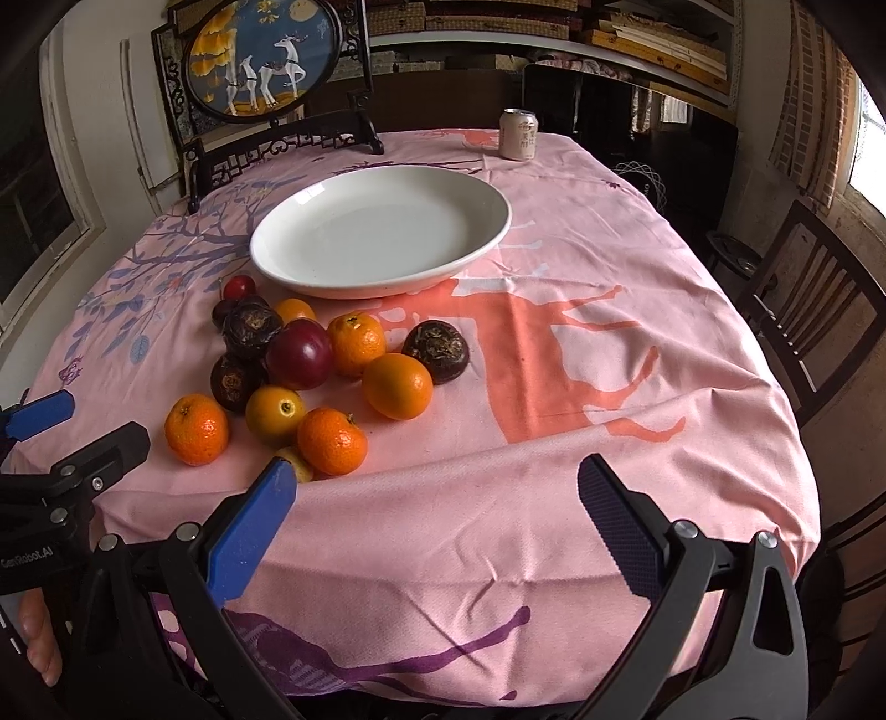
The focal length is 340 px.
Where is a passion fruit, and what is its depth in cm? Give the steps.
Position in the image: (435, 343)
Edge pixels: (415, 327), (462, 373)
Size in the image = sqrt((462 - 415)^2 + (373 - 327)^2) = 66 px
True size ≈ 4.0 cm
Depth = focal length * true size / size in the image = 340 * 4.0 / 66 = 20.6 cm
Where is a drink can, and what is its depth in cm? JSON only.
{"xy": [518, 126], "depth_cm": 45.0}
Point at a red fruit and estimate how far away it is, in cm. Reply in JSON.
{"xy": [299, 351], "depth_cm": 16.8}
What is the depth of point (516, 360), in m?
0.219
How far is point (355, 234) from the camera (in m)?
0.322
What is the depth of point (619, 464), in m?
0.161
